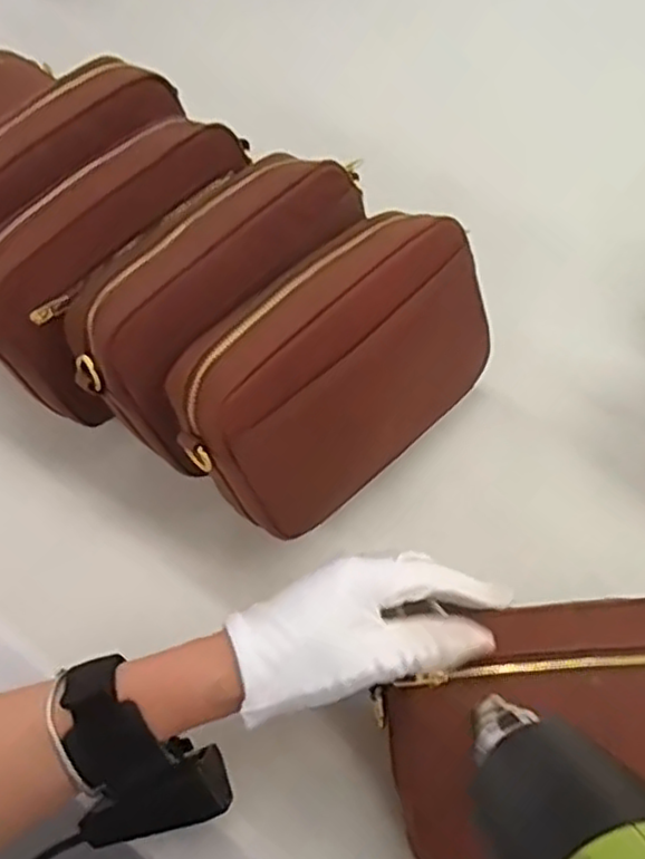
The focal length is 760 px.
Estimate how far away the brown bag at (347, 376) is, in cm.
44.9
